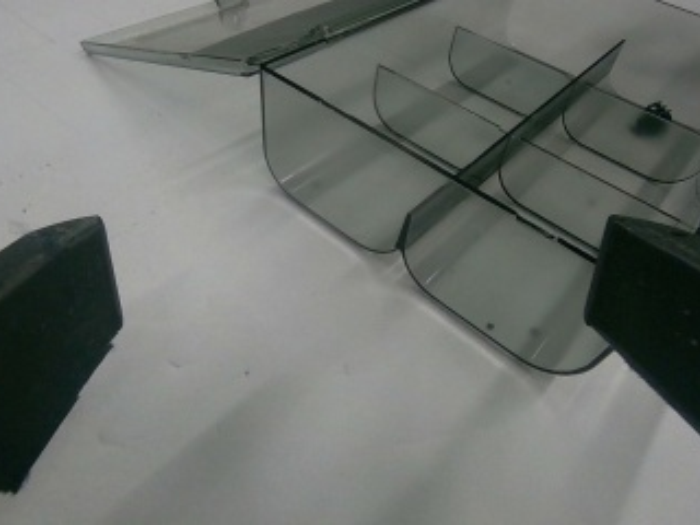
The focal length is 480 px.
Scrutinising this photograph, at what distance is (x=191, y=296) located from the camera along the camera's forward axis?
13.9 centimetres

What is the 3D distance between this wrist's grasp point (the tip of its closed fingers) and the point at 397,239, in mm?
43

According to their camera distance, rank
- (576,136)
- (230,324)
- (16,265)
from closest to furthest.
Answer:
(16,265) → (230,324) → (576,136)

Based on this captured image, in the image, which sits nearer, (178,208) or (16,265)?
(16,265)

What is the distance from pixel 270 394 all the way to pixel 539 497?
71 millimetres

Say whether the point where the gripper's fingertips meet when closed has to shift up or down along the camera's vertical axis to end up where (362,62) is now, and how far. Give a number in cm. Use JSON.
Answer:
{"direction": "up", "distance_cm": 7.2}

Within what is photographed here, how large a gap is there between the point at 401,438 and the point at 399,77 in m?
0.137

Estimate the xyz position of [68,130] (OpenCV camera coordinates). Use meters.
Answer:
(-0.111, -0.052, 0.181)

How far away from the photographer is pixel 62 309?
0.066 meters

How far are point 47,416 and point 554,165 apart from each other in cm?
20.1

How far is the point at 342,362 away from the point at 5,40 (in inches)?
8.91

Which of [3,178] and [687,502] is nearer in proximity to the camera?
[687,502]

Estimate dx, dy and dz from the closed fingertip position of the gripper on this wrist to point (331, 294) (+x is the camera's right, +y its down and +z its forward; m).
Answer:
(-0.006, 0.014, 0.039)

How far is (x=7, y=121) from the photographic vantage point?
0.588ft

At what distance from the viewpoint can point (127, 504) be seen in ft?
0.336

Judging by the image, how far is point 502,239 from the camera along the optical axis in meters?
0.120

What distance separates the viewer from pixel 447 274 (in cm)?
14.5

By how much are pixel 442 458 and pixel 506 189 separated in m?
0.108

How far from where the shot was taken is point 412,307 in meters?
0.148

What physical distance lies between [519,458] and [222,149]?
0.482 ft

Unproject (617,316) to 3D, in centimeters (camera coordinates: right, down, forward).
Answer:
(4.2, 0.8, 7.6)

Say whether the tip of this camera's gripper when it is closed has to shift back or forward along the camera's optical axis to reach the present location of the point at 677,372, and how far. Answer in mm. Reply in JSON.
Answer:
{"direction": "back", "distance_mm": 42}

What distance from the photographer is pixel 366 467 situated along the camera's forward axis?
0.378 feet

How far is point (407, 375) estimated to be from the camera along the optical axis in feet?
0.435

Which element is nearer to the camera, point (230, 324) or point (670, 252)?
point (670, 252)

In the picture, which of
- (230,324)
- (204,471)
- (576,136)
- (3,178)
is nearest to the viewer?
(204,471)

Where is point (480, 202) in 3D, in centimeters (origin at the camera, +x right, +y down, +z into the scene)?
(3.1, -1.5, 11.7)
